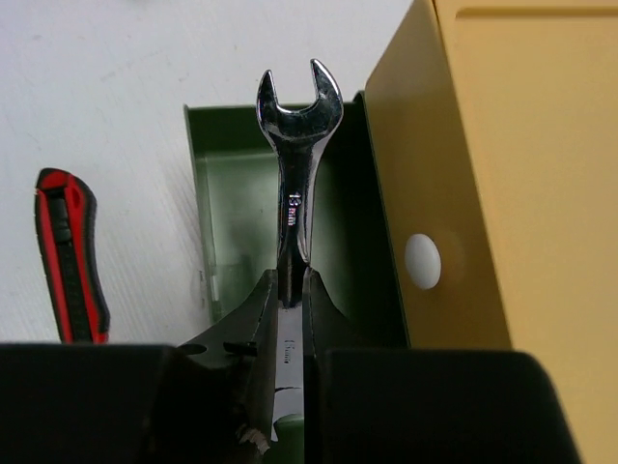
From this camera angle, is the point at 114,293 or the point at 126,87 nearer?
the point at 114,293

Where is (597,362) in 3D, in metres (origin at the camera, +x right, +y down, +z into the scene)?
(0.091, 0.039, 0.118)

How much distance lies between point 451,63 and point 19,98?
0.337 m

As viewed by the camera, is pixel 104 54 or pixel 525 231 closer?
pixel 525 231

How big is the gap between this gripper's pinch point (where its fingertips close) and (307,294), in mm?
33

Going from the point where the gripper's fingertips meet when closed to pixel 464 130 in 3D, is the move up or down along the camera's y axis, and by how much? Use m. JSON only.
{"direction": "up", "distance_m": 0.051}

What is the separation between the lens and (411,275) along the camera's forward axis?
16.1 cm

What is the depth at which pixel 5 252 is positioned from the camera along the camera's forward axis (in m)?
0.282

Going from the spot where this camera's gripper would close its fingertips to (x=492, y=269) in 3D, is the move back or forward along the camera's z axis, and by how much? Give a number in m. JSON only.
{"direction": "back", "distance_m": 0.033}

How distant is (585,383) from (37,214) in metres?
0.336

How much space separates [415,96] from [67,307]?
0.271 metres

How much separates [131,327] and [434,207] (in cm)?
25.0

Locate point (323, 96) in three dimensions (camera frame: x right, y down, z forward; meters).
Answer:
(0.004, -0.046, 0.122)

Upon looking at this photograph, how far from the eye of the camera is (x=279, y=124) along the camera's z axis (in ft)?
0.405

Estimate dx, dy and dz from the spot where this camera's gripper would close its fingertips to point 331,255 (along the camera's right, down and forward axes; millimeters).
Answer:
(21, -5, 106)

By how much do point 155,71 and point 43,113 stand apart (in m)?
0.096

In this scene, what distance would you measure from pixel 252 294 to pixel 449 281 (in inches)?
2.89

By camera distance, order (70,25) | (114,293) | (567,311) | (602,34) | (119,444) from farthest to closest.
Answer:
(70,25) → (114,293) → (602,34) → (567,311) → (119,444)

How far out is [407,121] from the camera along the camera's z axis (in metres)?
0.154

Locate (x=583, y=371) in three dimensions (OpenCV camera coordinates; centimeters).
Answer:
(8.5, 4.2, 11.6)

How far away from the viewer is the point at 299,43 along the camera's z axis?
0.360 meters

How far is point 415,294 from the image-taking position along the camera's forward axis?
0.545ft

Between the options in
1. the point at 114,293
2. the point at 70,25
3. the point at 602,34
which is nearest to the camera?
the point at 602,34

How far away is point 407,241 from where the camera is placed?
16.5cm

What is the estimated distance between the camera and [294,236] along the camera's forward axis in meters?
0.135

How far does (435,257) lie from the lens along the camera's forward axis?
5.58 inches

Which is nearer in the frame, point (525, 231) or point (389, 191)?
point (525, 231)
